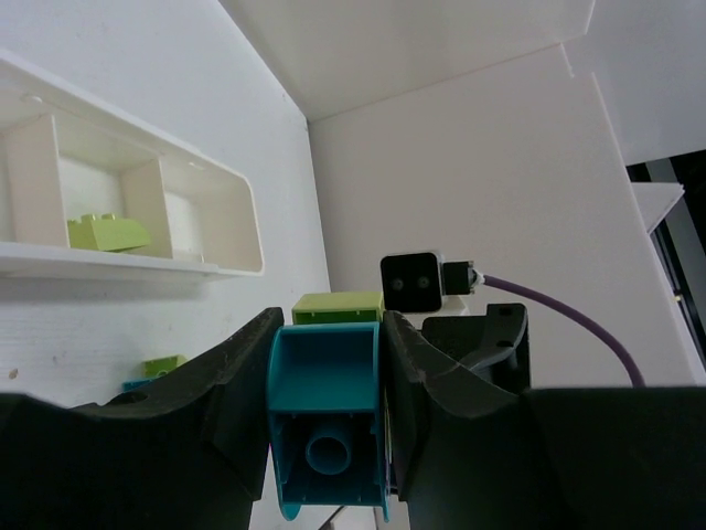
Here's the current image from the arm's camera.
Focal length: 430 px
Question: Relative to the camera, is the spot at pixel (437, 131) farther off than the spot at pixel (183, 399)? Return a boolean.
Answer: true

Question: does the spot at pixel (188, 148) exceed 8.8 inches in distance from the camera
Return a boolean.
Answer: true

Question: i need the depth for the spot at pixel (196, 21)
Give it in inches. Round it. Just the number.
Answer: 20

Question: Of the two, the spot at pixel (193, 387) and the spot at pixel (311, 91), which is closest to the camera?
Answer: spot at pixel (193, 387)

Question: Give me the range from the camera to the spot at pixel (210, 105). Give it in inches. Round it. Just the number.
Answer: 20

